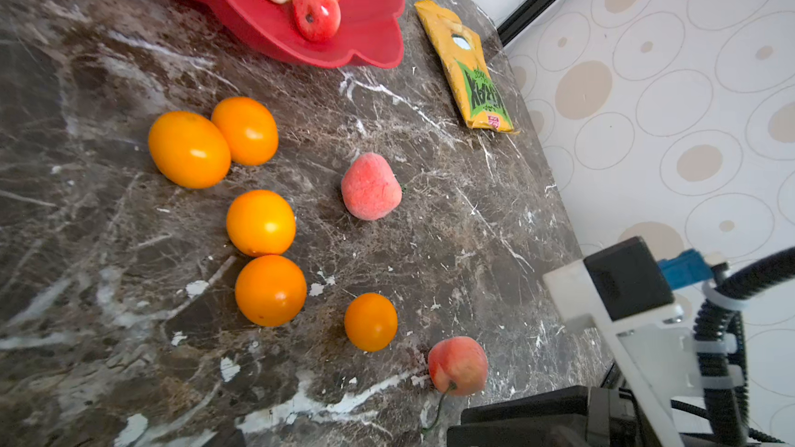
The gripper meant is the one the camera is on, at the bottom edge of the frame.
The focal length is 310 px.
forward gap from the jaw tips along the tool axis to the red bowl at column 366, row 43:
9.4 in
left or right from the fingertips to the red bowl:
left
